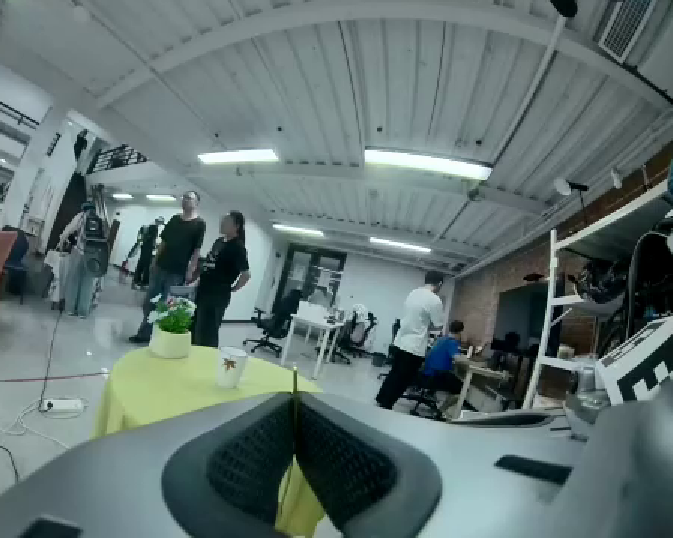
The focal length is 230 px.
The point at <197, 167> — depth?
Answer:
3.686 metres.
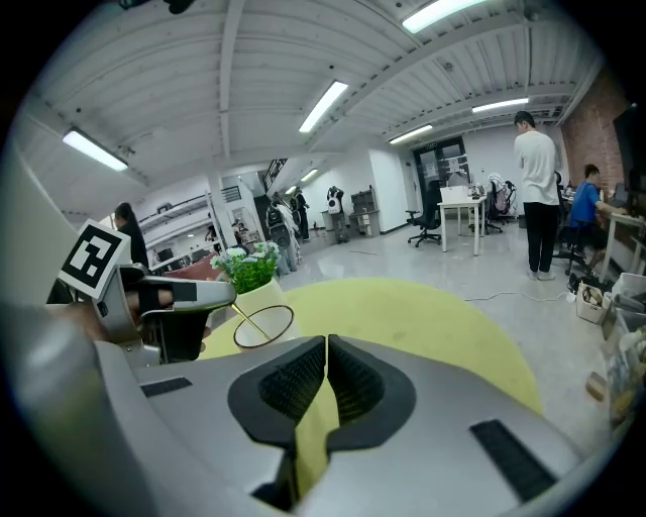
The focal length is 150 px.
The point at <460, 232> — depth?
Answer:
2.693 metres.
